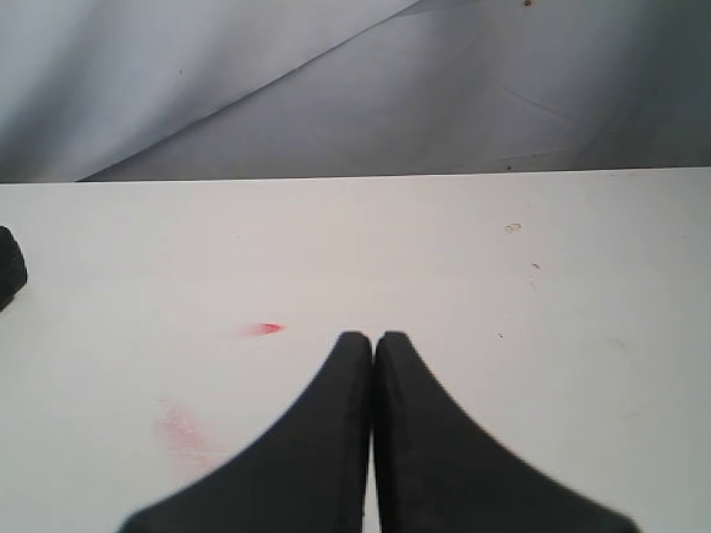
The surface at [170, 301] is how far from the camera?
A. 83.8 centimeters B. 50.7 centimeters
B
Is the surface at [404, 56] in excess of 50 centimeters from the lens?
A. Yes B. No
A
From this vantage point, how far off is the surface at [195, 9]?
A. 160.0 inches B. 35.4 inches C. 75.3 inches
B
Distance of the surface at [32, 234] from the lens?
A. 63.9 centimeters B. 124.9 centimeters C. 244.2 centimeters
A
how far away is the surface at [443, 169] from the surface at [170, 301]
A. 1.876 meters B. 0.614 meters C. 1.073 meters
B
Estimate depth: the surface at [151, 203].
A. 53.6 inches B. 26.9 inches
B
